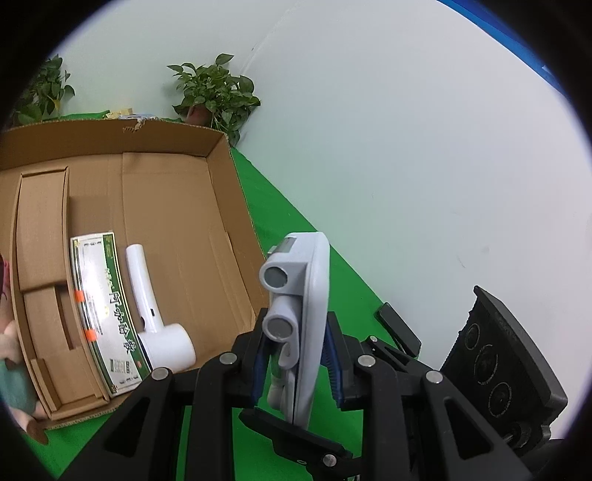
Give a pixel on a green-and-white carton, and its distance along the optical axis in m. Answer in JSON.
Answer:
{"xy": [105, 315], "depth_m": 0.155}

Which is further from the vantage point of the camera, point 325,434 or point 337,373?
point 325,434

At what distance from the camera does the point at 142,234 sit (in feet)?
0.800

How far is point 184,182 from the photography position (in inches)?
12.41

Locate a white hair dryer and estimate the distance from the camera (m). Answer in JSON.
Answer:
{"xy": [151, 315], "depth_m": 0.193}

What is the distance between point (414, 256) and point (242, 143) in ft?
2.710

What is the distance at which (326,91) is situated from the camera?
586 millimetres

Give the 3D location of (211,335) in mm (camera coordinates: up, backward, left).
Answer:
(-102, -266, 111)

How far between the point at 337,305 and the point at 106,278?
1.366 feet

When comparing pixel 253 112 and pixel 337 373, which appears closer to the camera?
pixel 337 373

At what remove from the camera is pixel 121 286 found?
0.181m

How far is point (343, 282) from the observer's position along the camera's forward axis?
54.6cm

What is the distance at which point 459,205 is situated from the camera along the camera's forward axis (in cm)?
41.9

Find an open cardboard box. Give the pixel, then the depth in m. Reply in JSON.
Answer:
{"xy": [229, 236], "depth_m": 0.344}

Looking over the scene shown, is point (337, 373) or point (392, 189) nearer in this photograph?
point (337, 373)

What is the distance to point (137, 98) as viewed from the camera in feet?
2.020

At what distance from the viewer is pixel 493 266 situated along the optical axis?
38.1 cm

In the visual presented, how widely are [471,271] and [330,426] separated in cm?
44.6

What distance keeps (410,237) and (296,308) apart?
1.694 feet

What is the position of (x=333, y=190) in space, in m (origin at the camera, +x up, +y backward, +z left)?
(0.192, -0.642, -0.104)
